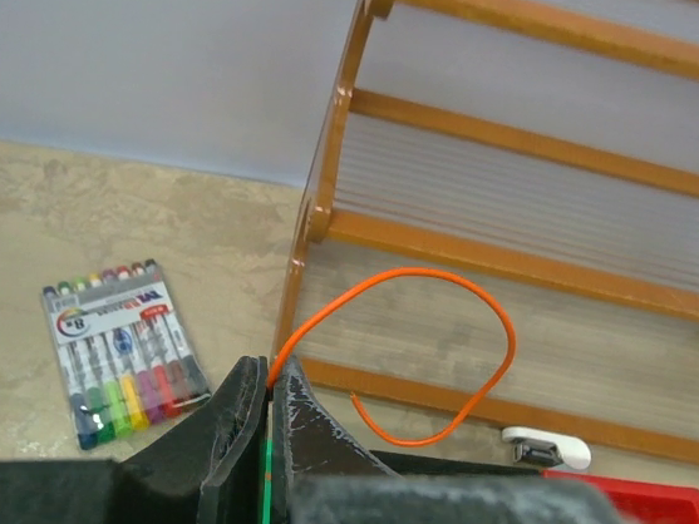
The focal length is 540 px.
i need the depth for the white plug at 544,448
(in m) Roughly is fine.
0.44 metres

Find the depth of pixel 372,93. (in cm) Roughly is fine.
42 centimetres

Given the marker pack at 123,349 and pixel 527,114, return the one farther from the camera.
Pixel 527,114

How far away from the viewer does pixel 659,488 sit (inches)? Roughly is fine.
15 inches

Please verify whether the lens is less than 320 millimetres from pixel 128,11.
No

